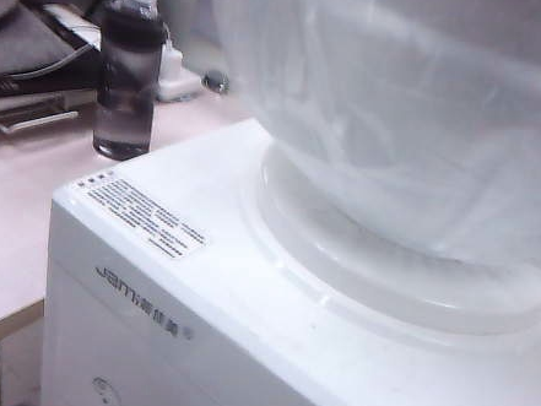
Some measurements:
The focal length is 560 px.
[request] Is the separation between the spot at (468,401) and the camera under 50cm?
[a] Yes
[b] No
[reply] a
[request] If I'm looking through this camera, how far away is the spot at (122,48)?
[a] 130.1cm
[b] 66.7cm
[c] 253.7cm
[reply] b
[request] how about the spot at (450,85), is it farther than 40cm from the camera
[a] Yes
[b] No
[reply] b
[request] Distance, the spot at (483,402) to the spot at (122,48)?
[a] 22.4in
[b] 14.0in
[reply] a
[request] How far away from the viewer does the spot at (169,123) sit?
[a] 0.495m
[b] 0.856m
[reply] b
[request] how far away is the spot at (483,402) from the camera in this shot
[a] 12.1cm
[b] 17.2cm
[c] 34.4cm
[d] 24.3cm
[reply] d
